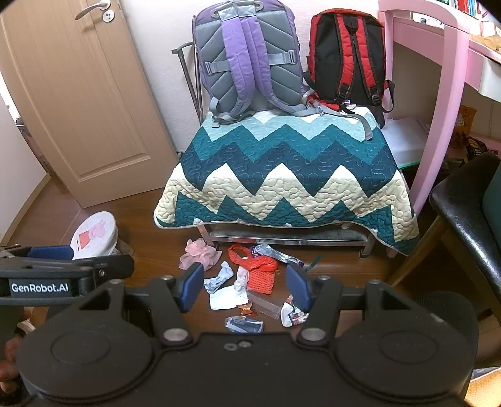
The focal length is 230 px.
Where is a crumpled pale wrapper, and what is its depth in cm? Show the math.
Position in the image: (219, 279)
Endpoints: (205, 289), (230, 266)
Apparent size = sqrt((230 - 205)^2 + (289 - 266)^2) = 34 px
Actual size ≈ 12.0 cm
Depth = focal length * actual size / apparent size = 230 * 12.0 / 34 = 81.2 cm
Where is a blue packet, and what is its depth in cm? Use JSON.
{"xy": [244, 323], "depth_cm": 65.1}
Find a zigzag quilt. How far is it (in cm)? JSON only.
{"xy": [282, 174], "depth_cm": 54.2}
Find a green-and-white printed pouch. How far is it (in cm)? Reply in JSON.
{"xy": [292, 313], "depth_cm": 65.5}
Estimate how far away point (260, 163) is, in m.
0.58
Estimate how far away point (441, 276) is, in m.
0.62
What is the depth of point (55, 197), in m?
1.50
